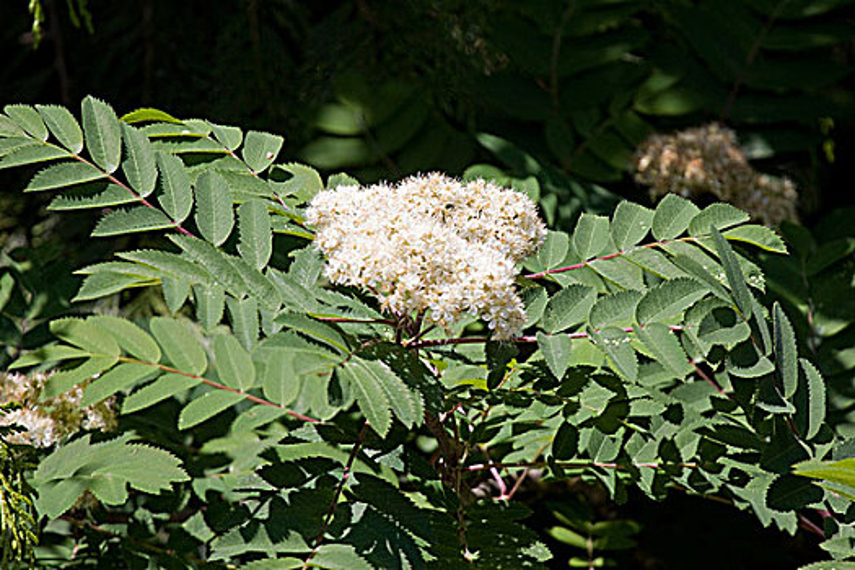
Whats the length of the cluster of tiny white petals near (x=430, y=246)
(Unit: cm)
8.6
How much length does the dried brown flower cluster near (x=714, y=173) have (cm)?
9.9
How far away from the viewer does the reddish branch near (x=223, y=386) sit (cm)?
53.3
